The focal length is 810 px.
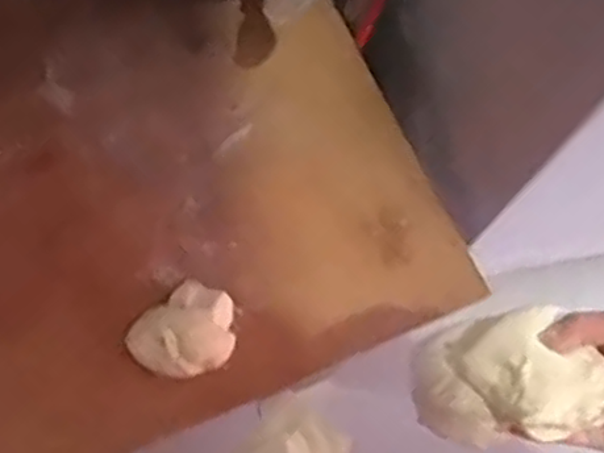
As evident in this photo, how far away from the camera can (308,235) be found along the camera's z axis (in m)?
0.916

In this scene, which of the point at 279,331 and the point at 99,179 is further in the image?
the point at 99,179

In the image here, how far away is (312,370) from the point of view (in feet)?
2.722

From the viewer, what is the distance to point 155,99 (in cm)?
96.7

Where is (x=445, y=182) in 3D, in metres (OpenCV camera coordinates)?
(0.203, -0.062, 1.163)

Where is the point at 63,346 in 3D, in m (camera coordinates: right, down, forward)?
(-0.244, 0.123, 0.823)

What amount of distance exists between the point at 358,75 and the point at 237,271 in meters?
0.274

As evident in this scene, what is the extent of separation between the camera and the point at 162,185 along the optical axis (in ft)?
3.071

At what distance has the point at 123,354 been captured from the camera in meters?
0.832

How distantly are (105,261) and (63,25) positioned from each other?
300 mm

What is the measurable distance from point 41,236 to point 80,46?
0.795 ft

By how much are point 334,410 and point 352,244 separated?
284mm

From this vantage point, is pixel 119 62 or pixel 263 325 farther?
pixel 119 62

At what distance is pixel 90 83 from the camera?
96.4cm

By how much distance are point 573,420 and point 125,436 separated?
47.8 cm

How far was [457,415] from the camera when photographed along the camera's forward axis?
0.523 meters

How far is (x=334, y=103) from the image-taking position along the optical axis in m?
0.949

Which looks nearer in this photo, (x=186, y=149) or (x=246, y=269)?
(x=246, y=269)

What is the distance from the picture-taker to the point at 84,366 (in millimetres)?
820

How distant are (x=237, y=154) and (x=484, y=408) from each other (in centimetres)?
51.0

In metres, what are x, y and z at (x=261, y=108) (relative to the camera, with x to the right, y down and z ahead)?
(-0.048, -0.139, 0.960)
